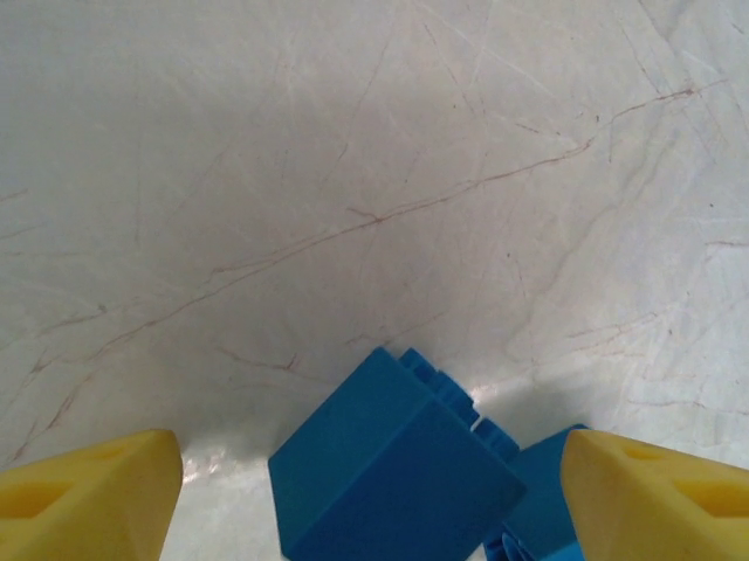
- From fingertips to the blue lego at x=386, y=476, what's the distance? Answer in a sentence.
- The distance separating the blue lego at x=386, y=476 from the fingertips is 12 mm.
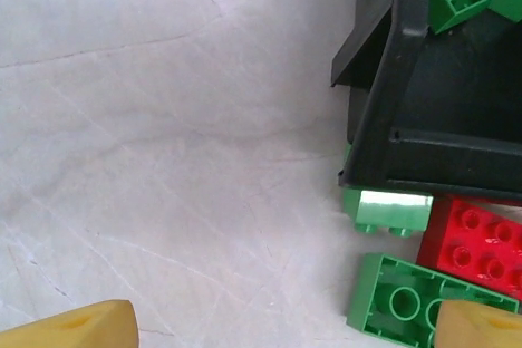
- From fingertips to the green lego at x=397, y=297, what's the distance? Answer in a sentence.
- The distance separating the green lego at x=397, y=297 from the fingertips is 103 mm.
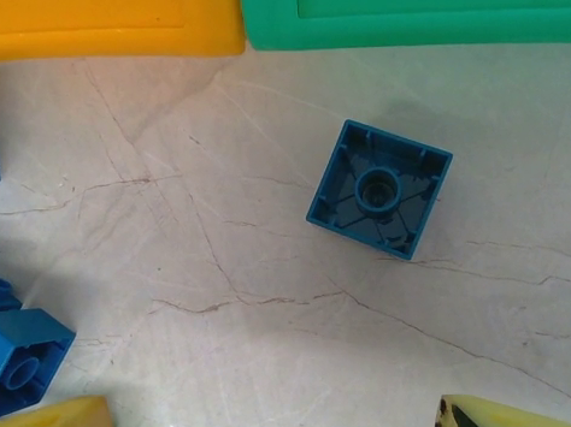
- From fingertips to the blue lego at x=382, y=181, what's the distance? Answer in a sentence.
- The distance separating the blue lego at x=382, y=181 from the fingertips is 79 mm.
